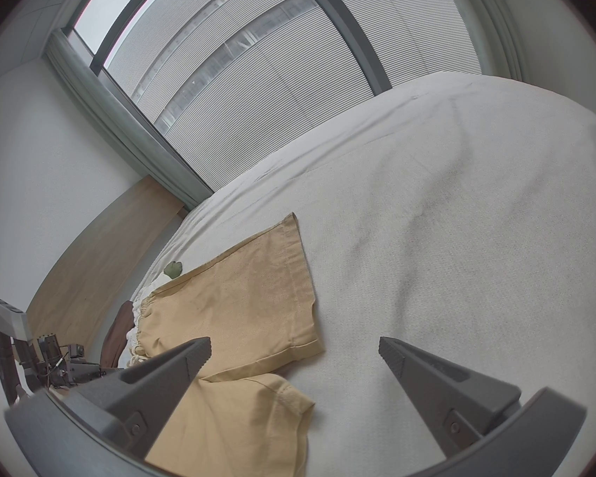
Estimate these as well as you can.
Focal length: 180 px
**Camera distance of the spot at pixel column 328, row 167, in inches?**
14.9 inches

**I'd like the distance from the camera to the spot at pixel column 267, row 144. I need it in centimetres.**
112.0 centimetres

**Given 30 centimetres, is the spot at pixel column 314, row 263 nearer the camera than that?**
Yes

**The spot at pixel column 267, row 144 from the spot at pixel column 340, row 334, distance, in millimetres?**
1228 millimetres

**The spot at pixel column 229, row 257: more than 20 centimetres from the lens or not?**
Yes

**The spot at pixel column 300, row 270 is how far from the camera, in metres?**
0.210 metres

